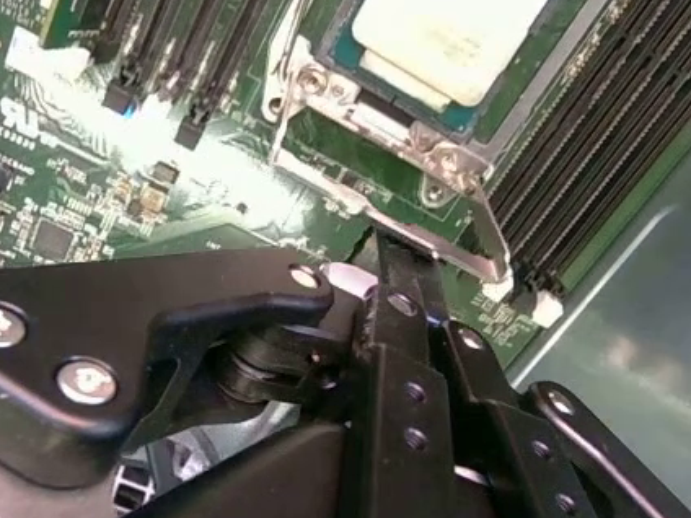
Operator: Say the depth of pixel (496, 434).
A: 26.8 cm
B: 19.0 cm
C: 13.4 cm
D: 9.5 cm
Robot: D: 9.5 cm
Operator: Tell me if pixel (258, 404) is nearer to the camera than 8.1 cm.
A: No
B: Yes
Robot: A: No
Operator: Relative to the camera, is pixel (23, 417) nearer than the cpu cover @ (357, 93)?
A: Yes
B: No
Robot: A: Yes
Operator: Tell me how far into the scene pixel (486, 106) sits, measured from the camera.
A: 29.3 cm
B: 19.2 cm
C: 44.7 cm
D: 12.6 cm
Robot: B: 19.2 cm
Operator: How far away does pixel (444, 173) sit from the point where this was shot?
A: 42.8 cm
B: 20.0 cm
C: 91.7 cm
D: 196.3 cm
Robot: B: 20.0 cm
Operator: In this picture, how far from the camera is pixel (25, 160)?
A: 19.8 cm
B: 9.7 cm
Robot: A: 19.8 cm
